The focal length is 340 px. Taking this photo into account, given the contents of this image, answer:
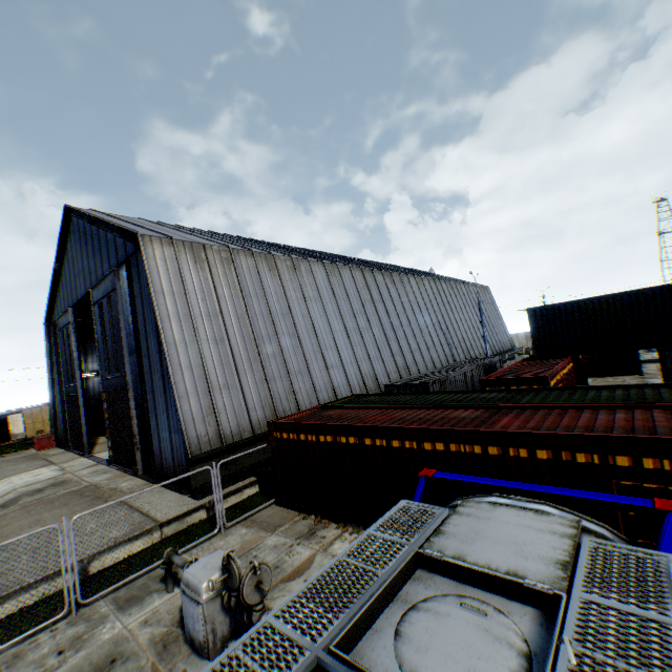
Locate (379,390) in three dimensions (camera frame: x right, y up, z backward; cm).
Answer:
(290, -360, -2234)

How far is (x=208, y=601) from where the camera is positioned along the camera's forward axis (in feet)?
20.0

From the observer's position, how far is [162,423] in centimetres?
1490

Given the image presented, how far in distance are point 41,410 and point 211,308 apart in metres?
36.6

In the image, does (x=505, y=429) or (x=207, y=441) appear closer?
(x=505, y=429)

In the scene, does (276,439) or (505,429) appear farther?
(276,439)

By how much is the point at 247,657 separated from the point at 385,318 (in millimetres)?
24506

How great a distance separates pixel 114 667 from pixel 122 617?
145cm

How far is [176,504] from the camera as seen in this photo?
1220cm

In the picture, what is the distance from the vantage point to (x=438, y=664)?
2.38m

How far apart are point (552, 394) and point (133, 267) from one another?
17.9m

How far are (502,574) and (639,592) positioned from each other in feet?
3.11

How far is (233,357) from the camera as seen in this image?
611 inches

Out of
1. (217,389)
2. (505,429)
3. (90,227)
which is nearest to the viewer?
(505,429)

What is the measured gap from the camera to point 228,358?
15297 millimetres

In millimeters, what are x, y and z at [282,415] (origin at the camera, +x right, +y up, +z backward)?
(-2562, -3830, -16234)

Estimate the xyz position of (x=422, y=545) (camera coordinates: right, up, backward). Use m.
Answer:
(0.96, -2.33, -3.73)

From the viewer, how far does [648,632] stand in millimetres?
2232

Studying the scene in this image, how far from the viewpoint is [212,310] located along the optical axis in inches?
616

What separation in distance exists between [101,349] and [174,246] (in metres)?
9.06

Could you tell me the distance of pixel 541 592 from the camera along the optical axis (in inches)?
108

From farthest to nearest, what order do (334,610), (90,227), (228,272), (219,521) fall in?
(90,227), (228,272), (219,521), (334,610)

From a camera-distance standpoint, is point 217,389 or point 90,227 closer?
point 217,389
